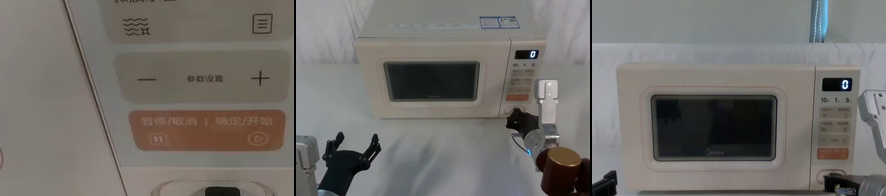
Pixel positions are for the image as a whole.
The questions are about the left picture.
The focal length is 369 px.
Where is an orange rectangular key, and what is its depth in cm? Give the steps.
Location: (206, 131)
Edges: (132, 131), (284, 130)
Span in the image = √((284 − 132)² + (131 − 130)²) = 152 px
Actual span ≈ 5.8 cm
Distance = focal length × actual span ÷ span in the image = 369 × 5.8 ÷ 152 = 14.1 cm
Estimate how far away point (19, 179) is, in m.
0.171
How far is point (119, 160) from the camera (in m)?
0.155
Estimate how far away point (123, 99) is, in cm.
13.3
